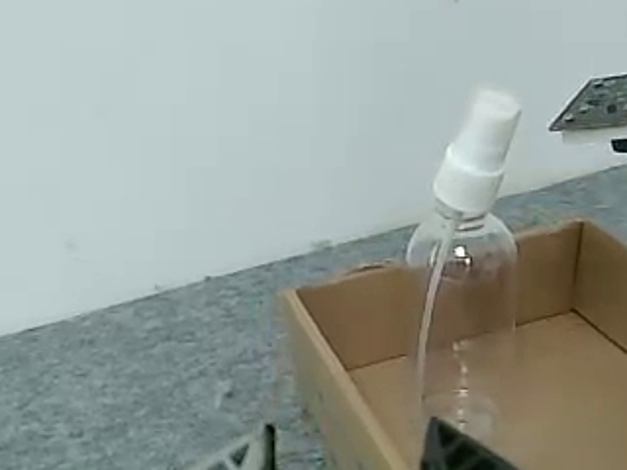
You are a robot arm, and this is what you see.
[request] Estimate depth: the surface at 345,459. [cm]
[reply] About 33.2 centimeters from the camera.
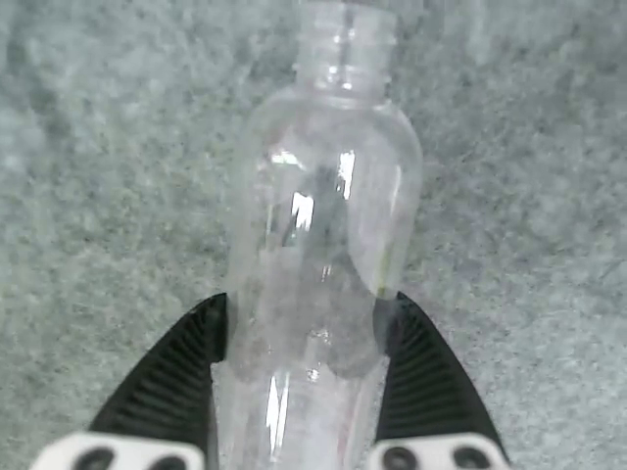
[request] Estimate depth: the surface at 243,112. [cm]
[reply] About 11.3 centimeters from the camera.
